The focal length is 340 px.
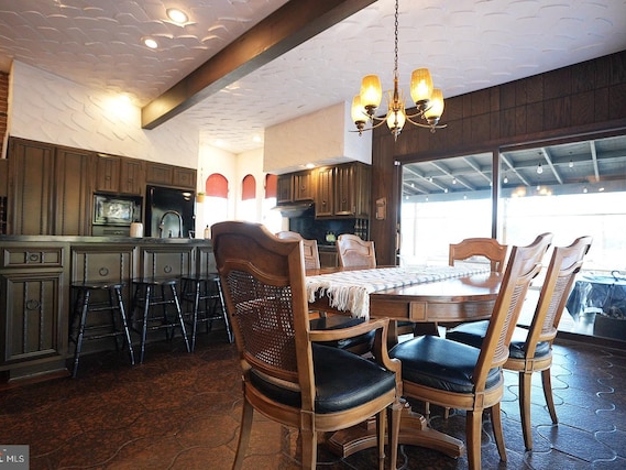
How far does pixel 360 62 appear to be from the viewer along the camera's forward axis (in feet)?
12.4

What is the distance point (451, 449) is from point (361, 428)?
43cm

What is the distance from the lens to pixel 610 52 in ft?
11.5

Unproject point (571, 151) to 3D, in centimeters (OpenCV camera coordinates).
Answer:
(297, -96, 397)

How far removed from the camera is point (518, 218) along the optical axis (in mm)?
4302

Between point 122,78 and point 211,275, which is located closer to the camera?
point 211,275

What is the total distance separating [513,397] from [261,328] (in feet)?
6.75

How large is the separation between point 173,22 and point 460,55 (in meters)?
2.91

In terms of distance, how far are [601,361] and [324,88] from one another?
164 inches

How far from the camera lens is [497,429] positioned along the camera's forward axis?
1564 mm

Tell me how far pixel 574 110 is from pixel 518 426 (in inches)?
136

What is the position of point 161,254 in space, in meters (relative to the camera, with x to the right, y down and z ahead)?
(-1.46, 0.19, 3.21)

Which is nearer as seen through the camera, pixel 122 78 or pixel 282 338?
pixel 282 338

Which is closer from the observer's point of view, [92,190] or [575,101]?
[575,101]

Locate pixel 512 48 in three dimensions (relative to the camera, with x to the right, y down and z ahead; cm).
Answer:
(200, -187, 346)

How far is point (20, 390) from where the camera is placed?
221cm

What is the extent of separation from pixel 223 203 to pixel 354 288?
700 centimetres

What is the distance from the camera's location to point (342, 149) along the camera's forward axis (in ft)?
16.0

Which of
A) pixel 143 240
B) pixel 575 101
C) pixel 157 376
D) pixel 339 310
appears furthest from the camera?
pixel 575 101

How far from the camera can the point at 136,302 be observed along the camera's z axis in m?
3.06

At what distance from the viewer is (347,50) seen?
11.6 ft

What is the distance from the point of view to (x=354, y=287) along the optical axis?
141cm

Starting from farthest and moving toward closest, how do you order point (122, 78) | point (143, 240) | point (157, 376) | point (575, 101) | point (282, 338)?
1. point (122, 78)
2. point (575, 101)
3. point (143, 240)
4. point (157, 376)
5. point (282, 338)
